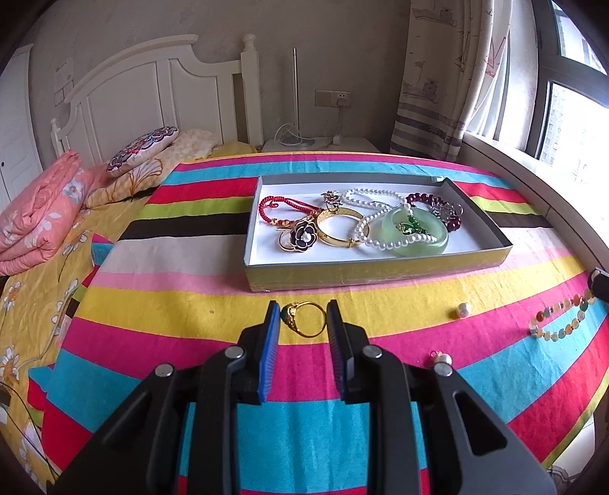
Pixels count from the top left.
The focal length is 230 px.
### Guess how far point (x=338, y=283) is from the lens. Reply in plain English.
Its depth is about 7.6 inches.

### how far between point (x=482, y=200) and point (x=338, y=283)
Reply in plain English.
About 13.4 inches, straight-line.

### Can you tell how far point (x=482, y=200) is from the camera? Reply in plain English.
The depth is 12.7 inches.

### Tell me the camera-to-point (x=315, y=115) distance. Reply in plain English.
Roughly 39.9 inches.

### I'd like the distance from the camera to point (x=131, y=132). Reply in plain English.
36.0 inches from the camera.

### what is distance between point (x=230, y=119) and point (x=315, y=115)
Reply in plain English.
Roughly 16.3 inches.

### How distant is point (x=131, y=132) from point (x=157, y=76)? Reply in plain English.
They're about 14.0 inches apart.

